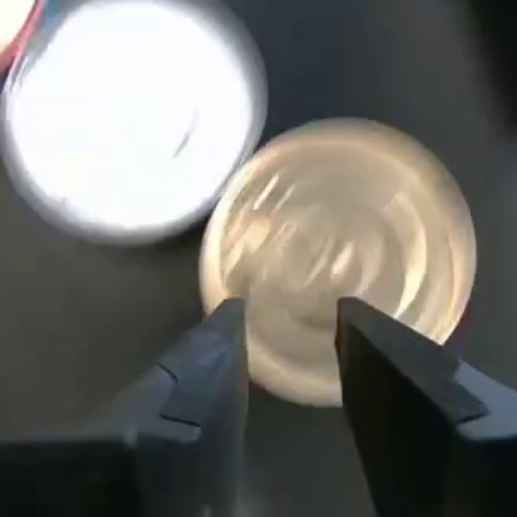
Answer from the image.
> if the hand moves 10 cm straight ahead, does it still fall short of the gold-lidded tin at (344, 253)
no
